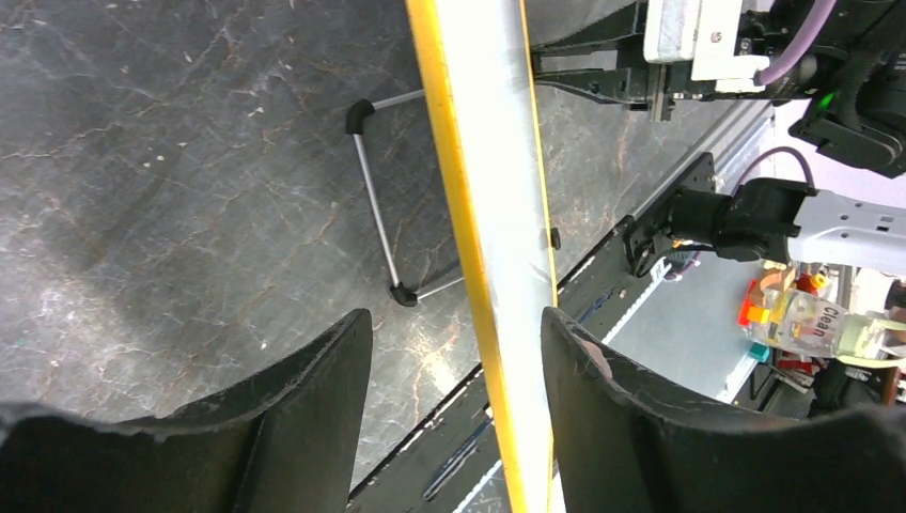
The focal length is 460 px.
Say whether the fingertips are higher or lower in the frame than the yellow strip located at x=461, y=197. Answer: lower
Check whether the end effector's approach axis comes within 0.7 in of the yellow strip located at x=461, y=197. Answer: no
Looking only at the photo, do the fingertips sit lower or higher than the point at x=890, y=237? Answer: lower
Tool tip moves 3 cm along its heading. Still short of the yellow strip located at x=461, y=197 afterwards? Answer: no
